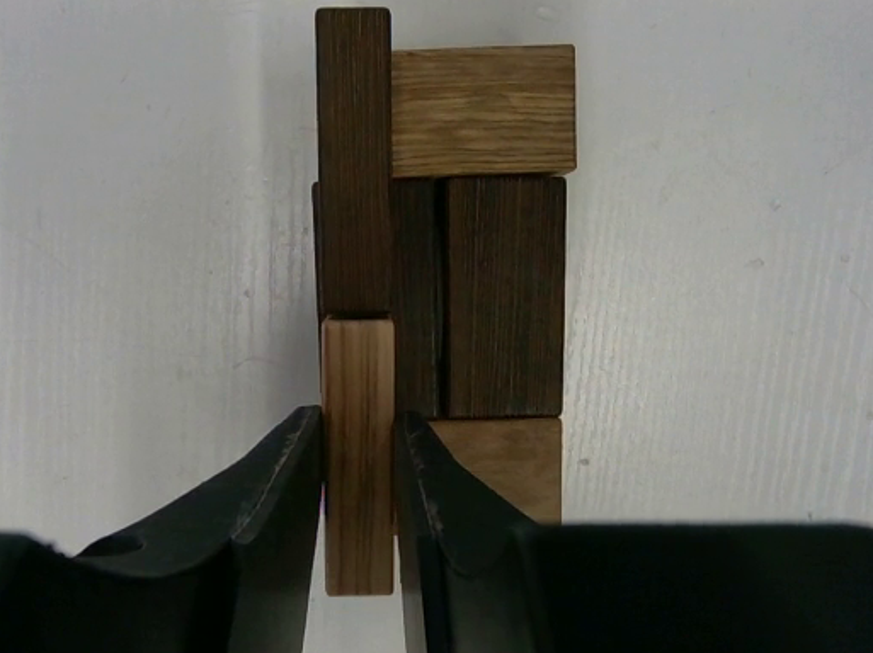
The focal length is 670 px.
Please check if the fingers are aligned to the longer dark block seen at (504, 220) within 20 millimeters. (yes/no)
no
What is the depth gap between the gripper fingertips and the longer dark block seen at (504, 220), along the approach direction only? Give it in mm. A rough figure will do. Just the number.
44
